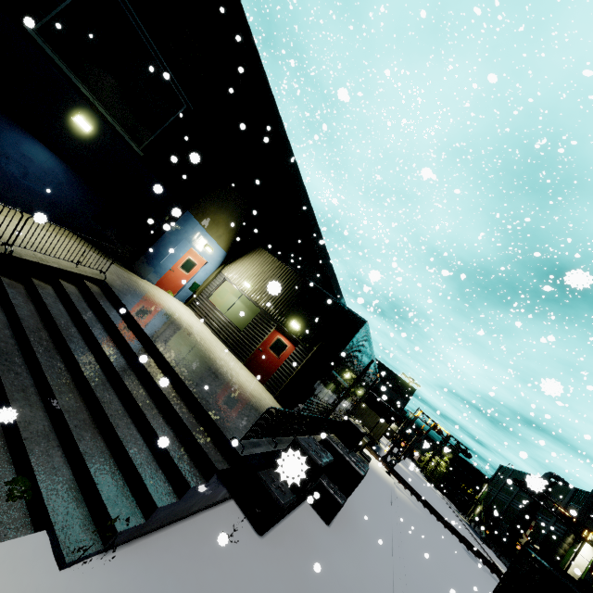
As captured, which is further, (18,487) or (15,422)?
(15,422)

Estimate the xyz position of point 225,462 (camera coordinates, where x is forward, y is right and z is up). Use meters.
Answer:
(5.60, -1.34, -3.14)

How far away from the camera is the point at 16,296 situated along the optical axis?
657 centimetres

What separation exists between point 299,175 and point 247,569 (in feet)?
50.8

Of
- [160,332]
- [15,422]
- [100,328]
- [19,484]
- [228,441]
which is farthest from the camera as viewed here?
[160,332]

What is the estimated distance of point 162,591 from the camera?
13.1ft

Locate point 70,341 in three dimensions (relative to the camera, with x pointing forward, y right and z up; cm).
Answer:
(620, -472, -94)

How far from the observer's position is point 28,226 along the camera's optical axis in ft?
28.3

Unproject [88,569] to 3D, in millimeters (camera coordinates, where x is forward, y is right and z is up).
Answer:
(3541, -2484, -3259)

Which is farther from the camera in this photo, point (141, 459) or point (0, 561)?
point (141, 459)

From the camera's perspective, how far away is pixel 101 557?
3.76 metres

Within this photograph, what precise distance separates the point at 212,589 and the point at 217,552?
0.69 metres

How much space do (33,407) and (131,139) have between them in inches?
366

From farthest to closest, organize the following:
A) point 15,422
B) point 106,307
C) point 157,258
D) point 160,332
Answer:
point 157,258, point 160,332, point 106,307, point 15,422

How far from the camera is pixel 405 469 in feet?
206

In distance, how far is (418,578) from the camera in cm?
1270

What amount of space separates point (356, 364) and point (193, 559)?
44.1ft

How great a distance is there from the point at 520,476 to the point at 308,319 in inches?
2814

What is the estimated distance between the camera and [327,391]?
1628 cm

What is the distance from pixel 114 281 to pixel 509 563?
6441 cm

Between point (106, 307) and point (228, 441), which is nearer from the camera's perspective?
point (228, 441)

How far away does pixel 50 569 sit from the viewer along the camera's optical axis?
3275mm

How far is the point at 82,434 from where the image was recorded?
471cm
